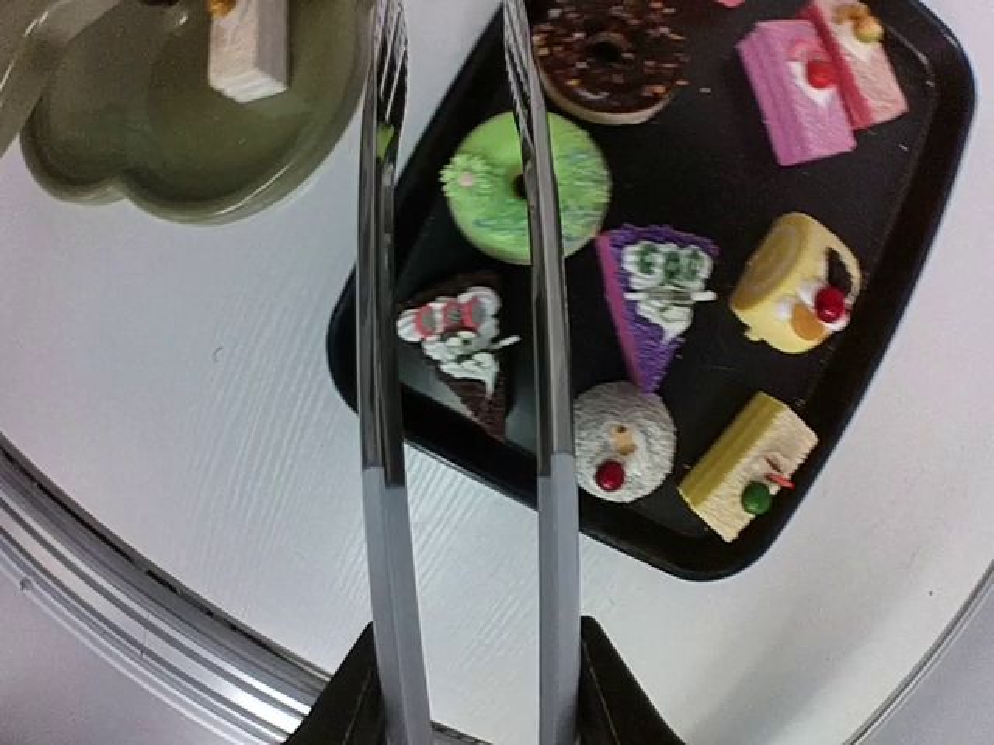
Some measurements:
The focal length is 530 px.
Prompt: Approach-axis distance from fingertips to the black tray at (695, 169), please. Give it in m.
Response: 0.185

Prompt: Approach-axis distance from fingertips to the green doughnut, please. Give it in m.
Response: 0.156

Prompt: Approach-axis distance from fingertips to the pink cake at (785, 58), please. Give it in m.
Response: 0.163

Prompt: in the cam frame, jaws up or down toward the green doughnut
Response: up

Prompt: What horizontal-and-vertical displacement aligns the gripper with the black tray, in m?
Response: 0.101 right, 0.073 up

Prompt: Is the pink cake at (785, 58) right of the gripper or left of it?
Response: right

